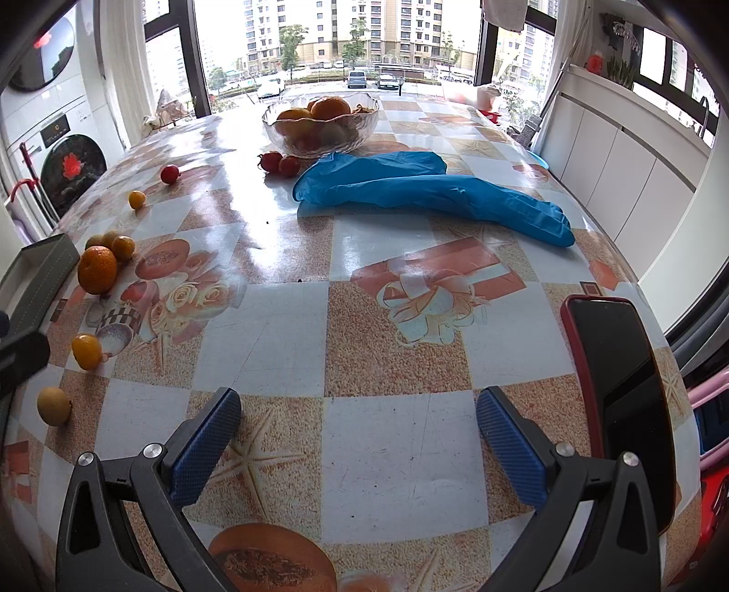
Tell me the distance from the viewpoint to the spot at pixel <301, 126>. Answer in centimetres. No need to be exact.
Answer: approximately 21 cm
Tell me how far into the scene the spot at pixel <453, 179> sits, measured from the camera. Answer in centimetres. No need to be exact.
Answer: approximately 18 cm
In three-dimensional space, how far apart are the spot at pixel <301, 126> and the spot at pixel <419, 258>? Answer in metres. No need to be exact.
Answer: approximately 0.17 m
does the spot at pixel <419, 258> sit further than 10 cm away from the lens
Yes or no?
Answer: yes
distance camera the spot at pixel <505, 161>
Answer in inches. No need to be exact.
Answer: approximately 10 in
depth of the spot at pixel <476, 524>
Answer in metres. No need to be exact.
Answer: approximately 0.08 m
